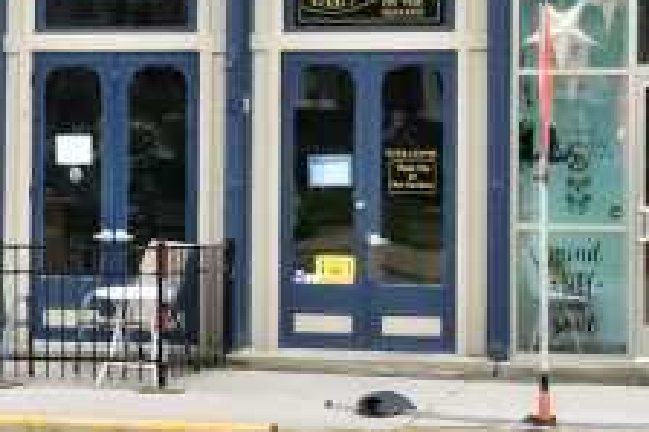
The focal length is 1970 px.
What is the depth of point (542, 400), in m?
13.35
